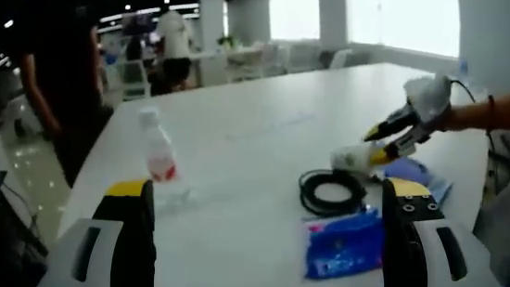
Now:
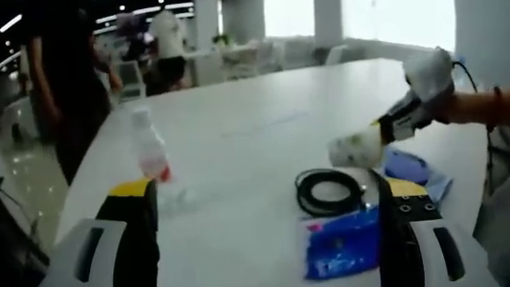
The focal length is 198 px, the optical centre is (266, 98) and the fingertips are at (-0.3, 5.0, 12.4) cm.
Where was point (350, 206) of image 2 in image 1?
[350, 208]
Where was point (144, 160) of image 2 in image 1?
[150, 158]
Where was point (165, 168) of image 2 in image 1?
[171, 166]
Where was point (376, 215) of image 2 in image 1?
[376, 217]
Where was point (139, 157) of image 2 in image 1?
[146, 155]
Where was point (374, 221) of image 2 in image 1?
[373, 223]
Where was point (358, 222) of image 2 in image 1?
[358, 223]
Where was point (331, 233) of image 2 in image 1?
[331, 234]
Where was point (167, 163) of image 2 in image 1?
[173, 162]
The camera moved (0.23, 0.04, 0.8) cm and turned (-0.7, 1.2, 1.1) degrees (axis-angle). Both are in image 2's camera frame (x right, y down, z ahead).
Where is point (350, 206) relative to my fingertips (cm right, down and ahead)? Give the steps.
In image 1: (350, 208)
Lens distortion: too large to triangulate
Depth by eye ≈ 24.9 cm
Right of the camera ≈ 12.7 cm
Down from the camera ≈ 16.5 cm
Offset = (right, down, depth) - fingertips = (12.7, 16.5, 24.9) - (-0.3, 5.0, 12.4) = (13.0, 11.5, 12.5) cm
If I closed now, would that point be between the fingertips? no
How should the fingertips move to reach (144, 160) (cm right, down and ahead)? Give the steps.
In image 1: (150, 158)
Lens distortion: too large to triangulate
Depth by eye ≈ 23.2 cm
Right of the camera ≈ -17.5 cm
Down from the camera ≈ 8.8 cm
Offset = (right, down, depth) - fingertips = (-17.5, 8.8, 23.2) - (-0.3, 5.0, 12.4) = (-17.2, 3.8, 10.8) cm
If I closed now, would that point be between the fingertips? no
